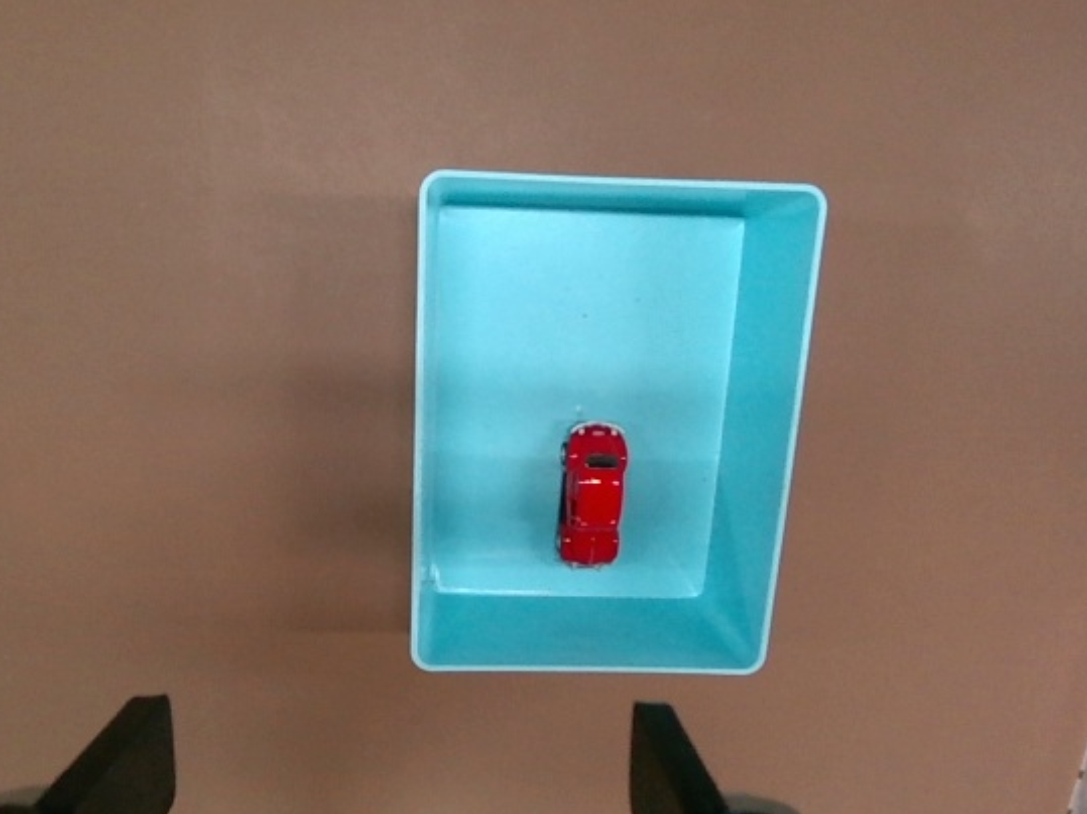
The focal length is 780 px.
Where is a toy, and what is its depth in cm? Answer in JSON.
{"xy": [591, 456], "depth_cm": 56.0}
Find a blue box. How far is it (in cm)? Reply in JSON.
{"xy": [646, 305], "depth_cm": 56.8}
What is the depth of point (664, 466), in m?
0.599
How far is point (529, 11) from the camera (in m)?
0.519
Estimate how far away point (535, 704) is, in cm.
64.5
